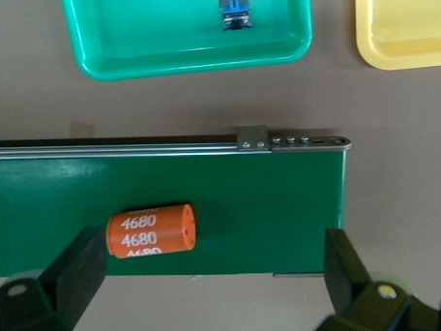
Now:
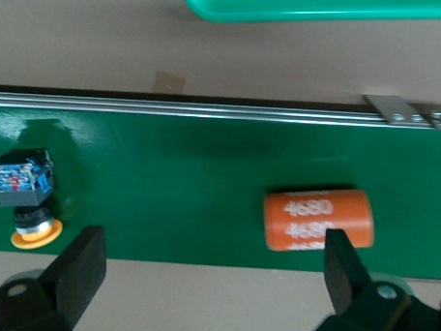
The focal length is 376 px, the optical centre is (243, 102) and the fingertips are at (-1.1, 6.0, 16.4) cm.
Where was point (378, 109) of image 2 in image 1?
[237, 139]
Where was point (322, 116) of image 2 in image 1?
[179, 149]
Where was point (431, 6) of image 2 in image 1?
[268, 55]
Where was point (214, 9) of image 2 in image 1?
[102, 72]
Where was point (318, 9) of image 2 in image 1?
[184, 64]
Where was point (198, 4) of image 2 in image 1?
[89, 69]
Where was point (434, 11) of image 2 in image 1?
[270, 59]
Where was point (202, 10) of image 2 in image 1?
[92, 73]
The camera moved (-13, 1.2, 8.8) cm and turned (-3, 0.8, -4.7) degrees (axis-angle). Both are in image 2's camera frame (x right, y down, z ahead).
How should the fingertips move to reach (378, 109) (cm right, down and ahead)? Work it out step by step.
Match in image 1: (237, 139)
Lens distortion: small
Without the rotation = (237, 139) rotated by (3, -0.8, 4.7) degrees = (230, 118)
Disparity in x = 230 - 378 = -148 px
Pixels from centre = 230 - 243 = -13 px
Depth = (focal length · move right - pixels from centre · move ahead) / disparity = (376 · (-13) - (-13) · 8.8) / (-148) = (-4888 - (-114.4)) / (-148) = -4773.6 / (-148) = 32.3 cm
Right of the camera = (x - centre x) · depth / focal length = (378 - 243) · 32.3 / 376 = 11.6 cm
Down from the camera = (y - centre y) · depth / focal length = (109 - 102) · 32.3 / 376 = 0.6 cm
From the fingertips = (right, down, depth) - fingertips = (11.6, 0.6, 32.3) - (-1.1, 6.0, 16.4) = (12.7, -5.4, 15.9) cm
If I closed now, would that point be between the fingertips? no
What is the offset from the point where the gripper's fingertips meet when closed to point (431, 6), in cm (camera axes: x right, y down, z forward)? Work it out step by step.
Match in image 1: (268, 55)
Lens distortion: small
Without the rotation = (268, 55) rotated by (3, -0.8, 4.7) degrees = (268, 37)
Disparity in x = 268 - 431 = -163 px
Pixels from centre = 268 - 243 = 25 px
Depth = (focal length · move right - pixels from centre · move ahead) / disparity = (376 · (-13) - 25 · 8.8) / (-163) = (-4888 - 220) / (-163) = -5108 / (-163) = 31.3 cm
Right of the camera ≈ 15.9 cm
Down from the camera ≈ -8.1 cm
From the fingertips = (right, down, depth) - fingertips = (15.9, -8.1, 31.3) - (-1.1, 6.0, 16.4) = (17.0, -14.1, 14.9) cm
If I closed now, would that point be between the fingertips? no
